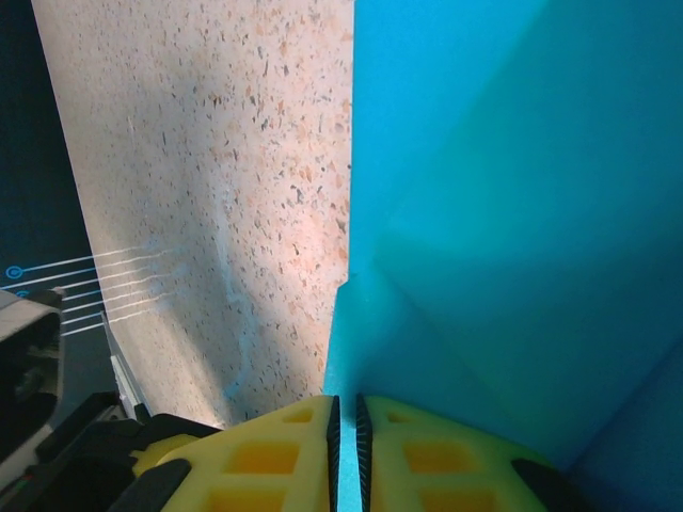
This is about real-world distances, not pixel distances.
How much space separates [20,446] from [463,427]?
125mm

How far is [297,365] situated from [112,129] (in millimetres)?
219

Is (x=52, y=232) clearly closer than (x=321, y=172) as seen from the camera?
No

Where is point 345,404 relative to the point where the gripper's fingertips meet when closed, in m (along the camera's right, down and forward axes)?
(-0.001, 0.000, 0.008)

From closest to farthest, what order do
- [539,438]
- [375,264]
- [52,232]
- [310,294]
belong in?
[539,438] < [375,264] < [310,294] < [52,232]

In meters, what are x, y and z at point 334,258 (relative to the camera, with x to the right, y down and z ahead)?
(-0.002, 0.000, 0.098)

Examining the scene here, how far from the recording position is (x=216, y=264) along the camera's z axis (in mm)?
164

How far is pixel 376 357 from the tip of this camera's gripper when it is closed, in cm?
1.6

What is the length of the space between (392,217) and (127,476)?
12.7 centimetres

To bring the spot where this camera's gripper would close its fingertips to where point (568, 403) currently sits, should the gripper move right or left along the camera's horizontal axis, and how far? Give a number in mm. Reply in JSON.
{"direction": "right", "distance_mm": 30}

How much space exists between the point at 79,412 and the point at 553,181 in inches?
7.35

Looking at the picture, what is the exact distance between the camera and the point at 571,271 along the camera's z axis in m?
0.053

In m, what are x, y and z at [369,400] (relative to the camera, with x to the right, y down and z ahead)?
(0.005, 0.029, 0.085)

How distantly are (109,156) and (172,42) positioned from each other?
17.7 cm

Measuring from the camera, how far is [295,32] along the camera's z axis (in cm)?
9.0

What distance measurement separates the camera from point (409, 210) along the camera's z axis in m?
0.072

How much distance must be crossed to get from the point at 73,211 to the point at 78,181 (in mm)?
102

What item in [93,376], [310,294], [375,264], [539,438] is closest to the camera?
[539,438]

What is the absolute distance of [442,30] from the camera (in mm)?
60

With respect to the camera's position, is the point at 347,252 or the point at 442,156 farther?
the point at 347,252

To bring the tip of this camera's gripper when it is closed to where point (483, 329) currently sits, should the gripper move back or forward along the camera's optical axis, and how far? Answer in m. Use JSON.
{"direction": "back", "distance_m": 0.028}

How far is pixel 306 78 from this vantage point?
9.0 centimetres

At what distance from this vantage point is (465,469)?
65 millimetres

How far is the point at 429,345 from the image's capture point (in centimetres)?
7.6

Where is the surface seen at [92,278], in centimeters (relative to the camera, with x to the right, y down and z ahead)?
(-36.2, 2.7, 59.9)

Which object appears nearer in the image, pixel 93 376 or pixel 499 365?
pixel 499 365

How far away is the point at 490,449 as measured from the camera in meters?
0.065
